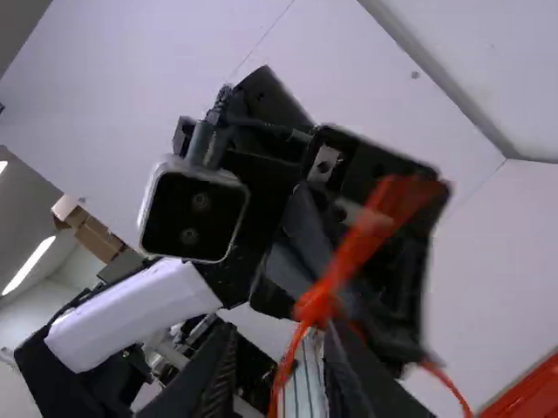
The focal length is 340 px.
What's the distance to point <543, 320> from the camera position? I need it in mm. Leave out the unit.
474
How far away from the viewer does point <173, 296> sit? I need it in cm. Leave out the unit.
28.1
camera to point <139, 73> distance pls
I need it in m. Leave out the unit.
0.748
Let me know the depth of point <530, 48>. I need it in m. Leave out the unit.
0.518
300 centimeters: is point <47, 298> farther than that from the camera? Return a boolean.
true
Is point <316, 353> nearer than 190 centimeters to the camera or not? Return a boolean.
true
